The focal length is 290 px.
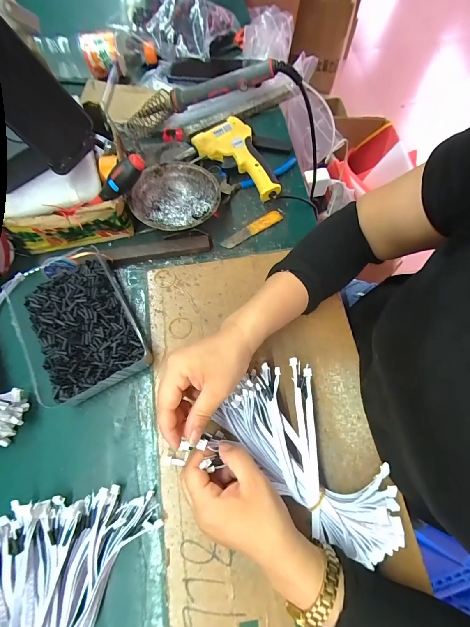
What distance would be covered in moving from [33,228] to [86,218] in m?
0.07

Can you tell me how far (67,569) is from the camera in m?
0.29

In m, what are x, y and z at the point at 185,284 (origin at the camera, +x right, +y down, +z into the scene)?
(-0.070, -0.041, 0.411)

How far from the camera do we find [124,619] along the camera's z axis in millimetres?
291

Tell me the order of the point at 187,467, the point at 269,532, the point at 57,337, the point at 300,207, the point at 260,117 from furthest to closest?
1. the point at 260,117
2. the point at 300,207
3. the point at 57,337
4. the point at 187,467
5. the point at 269,532

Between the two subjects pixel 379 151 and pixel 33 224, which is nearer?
pixel 33 224

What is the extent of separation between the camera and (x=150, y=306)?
0.40 metres

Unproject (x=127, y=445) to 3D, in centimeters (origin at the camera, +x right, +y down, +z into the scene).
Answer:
(-12.7, 15.6, 34.4)

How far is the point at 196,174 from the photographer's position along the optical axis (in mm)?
450

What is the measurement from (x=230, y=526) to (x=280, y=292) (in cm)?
22.5

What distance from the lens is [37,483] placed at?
13.15 inches

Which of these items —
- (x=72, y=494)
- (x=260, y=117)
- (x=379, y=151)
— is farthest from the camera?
(x=379, y=151)

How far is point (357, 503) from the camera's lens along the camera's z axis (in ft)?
0.96

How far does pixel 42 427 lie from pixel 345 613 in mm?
356

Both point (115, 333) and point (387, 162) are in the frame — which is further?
point (387, 162)

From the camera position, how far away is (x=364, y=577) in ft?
0.85

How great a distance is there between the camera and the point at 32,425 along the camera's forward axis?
0.35 metres

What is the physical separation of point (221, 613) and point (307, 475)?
156 mm

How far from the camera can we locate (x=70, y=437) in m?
0.35

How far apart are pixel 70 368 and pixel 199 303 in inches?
6.94

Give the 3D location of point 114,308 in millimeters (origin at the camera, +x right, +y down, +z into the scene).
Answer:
(-155, -6, 375)

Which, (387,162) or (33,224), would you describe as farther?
(387,162)

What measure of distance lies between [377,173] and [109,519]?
0.98 meters
